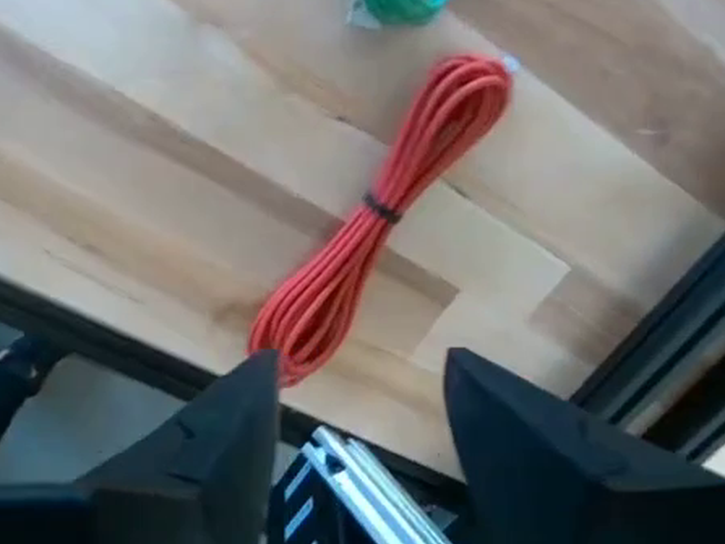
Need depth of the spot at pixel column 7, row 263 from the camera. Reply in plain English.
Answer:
Estimated at 213 mm.
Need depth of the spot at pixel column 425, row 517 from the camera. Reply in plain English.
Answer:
256 mm or so.
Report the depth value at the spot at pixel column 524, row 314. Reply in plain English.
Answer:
About 260 mm from the camera.
